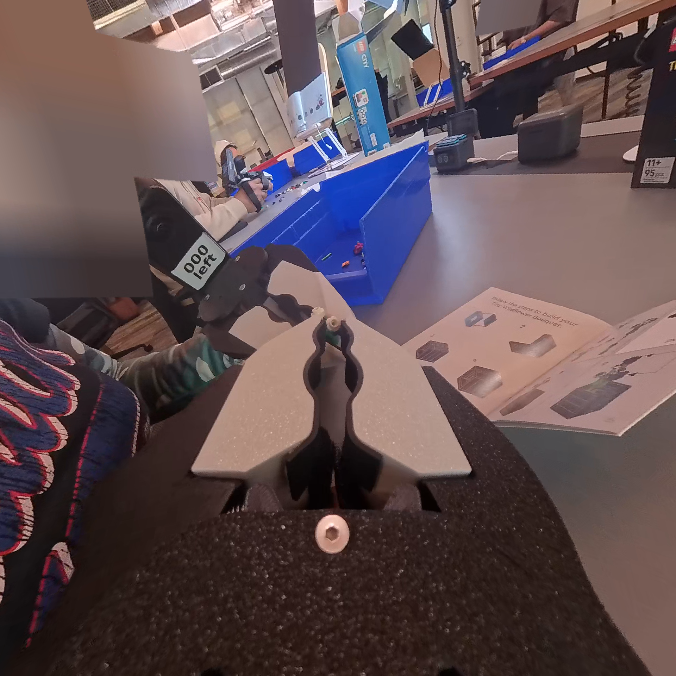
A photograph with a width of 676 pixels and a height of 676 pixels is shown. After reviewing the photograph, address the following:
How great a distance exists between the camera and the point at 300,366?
0.10 meters

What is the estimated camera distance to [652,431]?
0.15 metres

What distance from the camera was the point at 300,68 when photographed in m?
1.07

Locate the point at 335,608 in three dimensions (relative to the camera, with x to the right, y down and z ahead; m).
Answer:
(0.000, 0.040, 0.042)

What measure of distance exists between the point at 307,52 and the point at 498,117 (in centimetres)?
164.1

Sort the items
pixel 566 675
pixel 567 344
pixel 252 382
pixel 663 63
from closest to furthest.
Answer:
pixel 566 675, pixel 252 382, pixel 567 344, pixel 663 63

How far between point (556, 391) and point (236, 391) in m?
0.15

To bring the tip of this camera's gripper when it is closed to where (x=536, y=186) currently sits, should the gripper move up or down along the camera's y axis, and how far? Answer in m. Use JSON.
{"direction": "up", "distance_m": 0.208}

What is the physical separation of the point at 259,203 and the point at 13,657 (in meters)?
1.13

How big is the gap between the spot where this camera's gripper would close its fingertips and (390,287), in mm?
221

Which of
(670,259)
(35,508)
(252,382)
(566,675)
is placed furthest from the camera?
(670,259)

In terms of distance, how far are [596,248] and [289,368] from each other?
0.32 metres

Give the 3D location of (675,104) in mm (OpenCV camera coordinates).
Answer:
(300, -207, 252)

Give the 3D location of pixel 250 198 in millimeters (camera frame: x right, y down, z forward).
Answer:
(-312, -495, 1007)

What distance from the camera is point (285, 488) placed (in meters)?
0.07

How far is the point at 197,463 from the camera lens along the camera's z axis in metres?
0.07

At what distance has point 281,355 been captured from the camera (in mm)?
100

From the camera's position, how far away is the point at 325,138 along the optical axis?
4.230ft

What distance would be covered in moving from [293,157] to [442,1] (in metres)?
0.93

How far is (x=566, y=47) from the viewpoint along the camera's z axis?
1.30 m

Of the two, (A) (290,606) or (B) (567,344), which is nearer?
(A) (290,606)

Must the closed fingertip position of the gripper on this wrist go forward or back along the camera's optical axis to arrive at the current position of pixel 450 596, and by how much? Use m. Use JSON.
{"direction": "back", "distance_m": 0.102}

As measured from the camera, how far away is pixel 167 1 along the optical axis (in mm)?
3192

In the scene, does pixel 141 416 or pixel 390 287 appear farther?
pixel 390 287

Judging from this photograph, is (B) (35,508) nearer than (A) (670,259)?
Yes

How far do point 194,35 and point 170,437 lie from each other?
22.111 feet

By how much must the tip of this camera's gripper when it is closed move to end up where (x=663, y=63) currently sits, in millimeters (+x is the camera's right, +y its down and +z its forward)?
(284, -230, 101)
